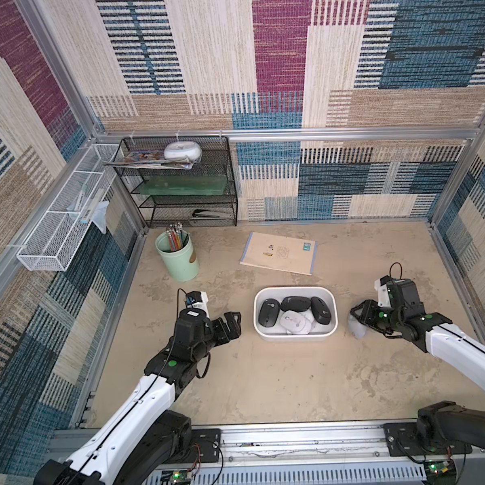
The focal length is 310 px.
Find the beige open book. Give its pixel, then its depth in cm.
(262, 250), 112.9 cm
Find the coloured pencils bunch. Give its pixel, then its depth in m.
(177, 238), 0.975 m
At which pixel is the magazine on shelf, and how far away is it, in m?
(149, 159), 0.934 m
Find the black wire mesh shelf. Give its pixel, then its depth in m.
(203, 194), 0.949 m
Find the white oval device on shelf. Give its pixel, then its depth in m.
(191, 150), 0.896 m
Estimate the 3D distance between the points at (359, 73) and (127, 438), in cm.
96.4
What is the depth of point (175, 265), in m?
1.006
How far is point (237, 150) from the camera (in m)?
1.024
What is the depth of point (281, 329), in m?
0.930
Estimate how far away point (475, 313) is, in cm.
102.4
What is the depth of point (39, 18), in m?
0.709
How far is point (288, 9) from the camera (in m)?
0.717
